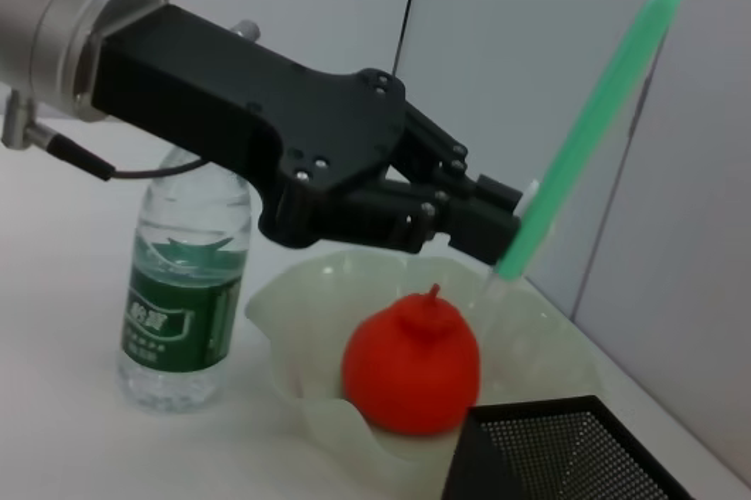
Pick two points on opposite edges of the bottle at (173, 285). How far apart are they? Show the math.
Physical span: about 5.7 cm
Edge pixels: (129, 279), (238, 294)
Apparent span = sqrt((238 - 129)^2 + (294 - 279)^2) = 110 px
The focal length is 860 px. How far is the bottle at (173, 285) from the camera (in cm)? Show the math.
Depth = focal length * physical span / apparent span = 860 * 5.7 / 110 = 44.6 cm
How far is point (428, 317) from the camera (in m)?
0.514
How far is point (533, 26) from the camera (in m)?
0.769
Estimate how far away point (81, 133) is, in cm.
82.6
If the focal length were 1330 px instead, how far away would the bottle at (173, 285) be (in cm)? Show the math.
Depth = focal length * physical span / apparent span = 1330 * 5.7 / 110 = 68.9 cm
